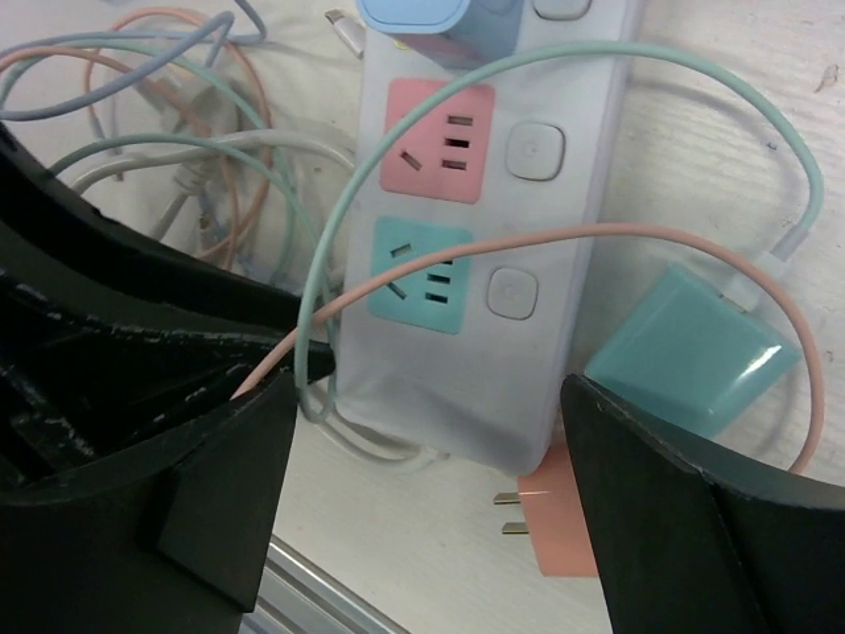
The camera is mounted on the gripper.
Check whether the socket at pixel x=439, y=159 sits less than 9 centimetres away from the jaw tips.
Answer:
Yes.
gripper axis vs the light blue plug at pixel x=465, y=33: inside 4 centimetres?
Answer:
No.
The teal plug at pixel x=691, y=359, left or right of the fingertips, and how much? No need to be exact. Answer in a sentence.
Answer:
For the fingers to line up with the teal plug at pixel x=691, y=359, the hand should shift 8 centimetres right.
